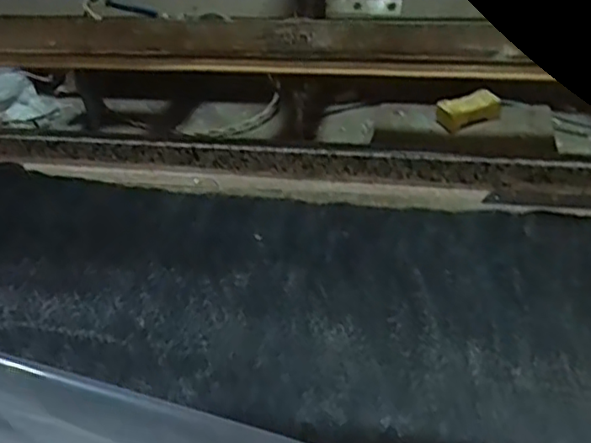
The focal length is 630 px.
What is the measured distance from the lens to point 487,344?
0.380 m

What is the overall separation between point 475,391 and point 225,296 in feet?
0.562

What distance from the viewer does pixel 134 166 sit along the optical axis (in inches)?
21.49

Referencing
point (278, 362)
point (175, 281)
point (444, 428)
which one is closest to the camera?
point (444, 428)

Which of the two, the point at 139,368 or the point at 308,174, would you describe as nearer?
the point at 139,368

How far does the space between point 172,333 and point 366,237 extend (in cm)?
15.3

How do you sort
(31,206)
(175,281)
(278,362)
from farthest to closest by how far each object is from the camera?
(31,206) > (175,281) > (278,362)

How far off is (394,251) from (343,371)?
0.350 feet

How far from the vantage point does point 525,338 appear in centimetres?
37.9

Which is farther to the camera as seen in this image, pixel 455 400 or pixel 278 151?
pixel 278 151

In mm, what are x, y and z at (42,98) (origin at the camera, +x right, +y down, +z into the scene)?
(-258, -126, 646)

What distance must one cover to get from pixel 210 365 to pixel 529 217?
24.8 centimetres

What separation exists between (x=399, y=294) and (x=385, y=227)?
6.7cm

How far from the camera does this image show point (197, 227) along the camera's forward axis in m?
0.478

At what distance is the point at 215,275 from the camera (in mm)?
440

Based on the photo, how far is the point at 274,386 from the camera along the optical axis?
36.9 cm

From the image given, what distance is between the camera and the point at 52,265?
46.3 cm

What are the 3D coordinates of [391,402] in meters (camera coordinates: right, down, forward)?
(0.054, 0.101, 0.354)

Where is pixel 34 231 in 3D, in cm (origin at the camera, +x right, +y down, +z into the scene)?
(-20.3, 0.8, 49.4)

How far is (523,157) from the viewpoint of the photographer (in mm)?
475

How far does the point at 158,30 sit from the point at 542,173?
0.313 metres

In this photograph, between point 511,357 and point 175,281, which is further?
point 175,281

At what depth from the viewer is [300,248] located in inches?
17.91
